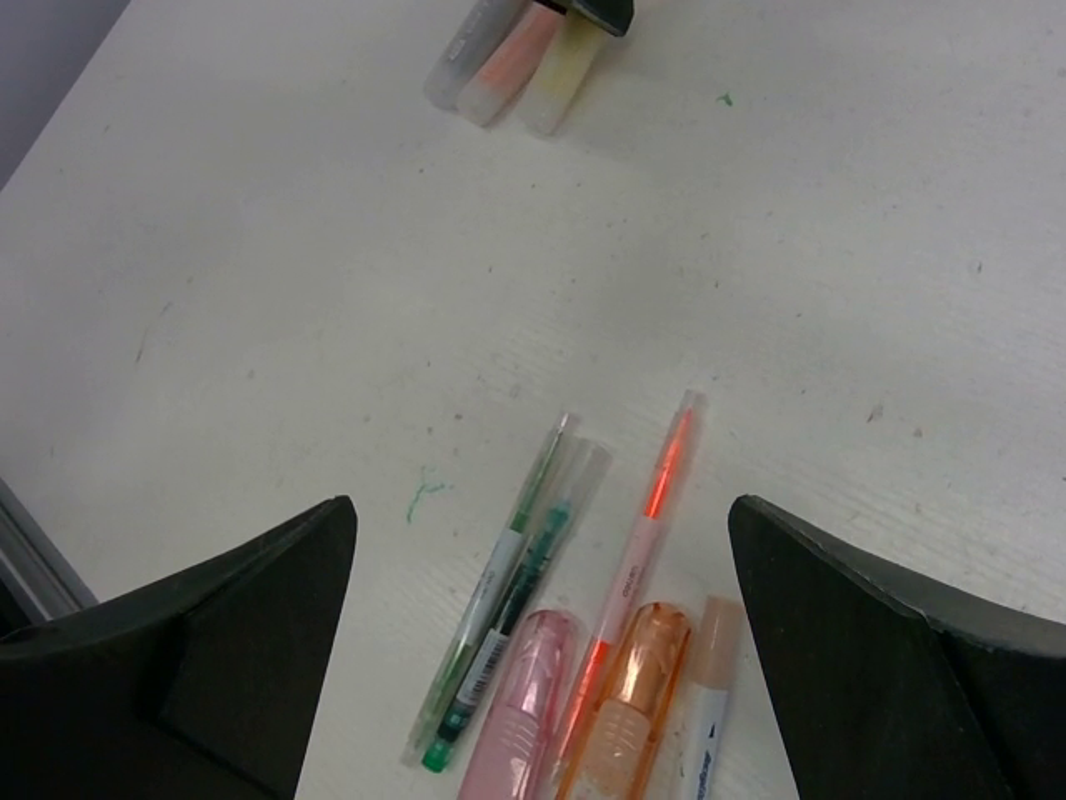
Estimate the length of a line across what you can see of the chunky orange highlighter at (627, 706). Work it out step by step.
True span ≈ 2.4 cm
Endpoints: (598, 697), (665, 718)
Span in pixels = sqrt((665 - 598)^2 + (718 - 697)^2) = 70 px
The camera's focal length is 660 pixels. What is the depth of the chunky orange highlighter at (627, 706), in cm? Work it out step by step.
Depth = focal length * true span / span in pixels = 660 * 2.4 / 70 = 22.6 cm
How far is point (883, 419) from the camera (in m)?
0.233
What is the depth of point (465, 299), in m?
0.316
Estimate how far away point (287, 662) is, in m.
0.110
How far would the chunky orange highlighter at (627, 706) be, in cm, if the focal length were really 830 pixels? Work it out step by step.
Depth = focal length * true span / span in pixels = 830 * 2.4 / 70 = 28.5 cm
